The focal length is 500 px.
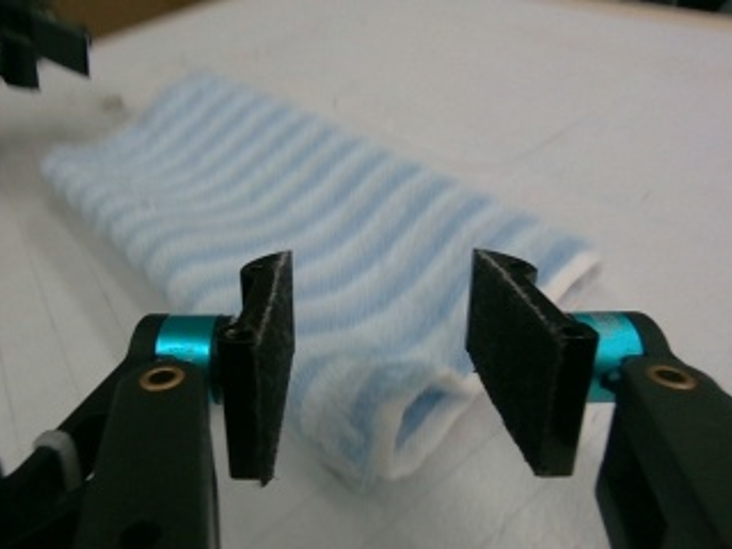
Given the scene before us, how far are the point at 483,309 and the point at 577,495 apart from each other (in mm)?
72

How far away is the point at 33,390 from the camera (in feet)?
0.591

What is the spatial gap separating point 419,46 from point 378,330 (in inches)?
10.73

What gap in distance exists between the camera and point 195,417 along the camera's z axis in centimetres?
5.9

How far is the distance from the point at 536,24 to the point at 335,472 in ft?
1.193

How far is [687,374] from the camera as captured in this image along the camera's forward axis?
7.0 cm

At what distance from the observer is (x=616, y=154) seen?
9.75 inches

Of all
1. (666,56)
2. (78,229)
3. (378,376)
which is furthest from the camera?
(666,56)

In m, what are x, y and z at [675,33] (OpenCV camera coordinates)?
(0.201, -0.158, 0.337)

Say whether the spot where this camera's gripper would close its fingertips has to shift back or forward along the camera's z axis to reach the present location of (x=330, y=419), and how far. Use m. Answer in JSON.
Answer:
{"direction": "forward", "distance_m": 0.024}

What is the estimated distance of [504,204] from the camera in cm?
21.6

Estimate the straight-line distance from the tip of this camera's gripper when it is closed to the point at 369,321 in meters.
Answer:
0.073

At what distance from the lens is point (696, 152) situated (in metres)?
0.241

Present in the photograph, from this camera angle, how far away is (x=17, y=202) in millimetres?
283

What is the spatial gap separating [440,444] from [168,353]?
99 millimetres

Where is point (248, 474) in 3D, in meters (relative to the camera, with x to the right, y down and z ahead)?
(-0.018, 0.031, 0.075)

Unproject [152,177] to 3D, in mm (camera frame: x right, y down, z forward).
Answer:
(-123, -56, 276)

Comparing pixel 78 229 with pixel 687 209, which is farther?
pixel 78 229

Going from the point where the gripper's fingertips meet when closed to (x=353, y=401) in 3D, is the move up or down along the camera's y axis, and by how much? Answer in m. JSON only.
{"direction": "down", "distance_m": 0.027}

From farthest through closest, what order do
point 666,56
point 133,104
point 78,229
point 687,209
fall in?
1. point 133,104
2. point 666,56
3. point 78,229
4. point 687,209

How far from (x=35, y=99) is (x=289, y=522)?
1.412ft

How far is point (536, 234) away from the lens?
0.662 feet

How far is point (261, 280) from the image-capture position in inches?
3.53

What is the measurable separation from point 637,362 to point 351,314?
0.406 feet

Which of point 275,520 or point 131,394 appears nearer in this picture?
point 131,394

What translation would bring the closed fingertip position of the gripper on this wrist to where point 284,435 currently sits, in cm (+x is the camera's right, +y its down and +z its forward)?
(-2.7, 4.5, 4.4)

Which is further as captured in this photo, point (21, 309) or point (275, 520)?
point (21, 309)
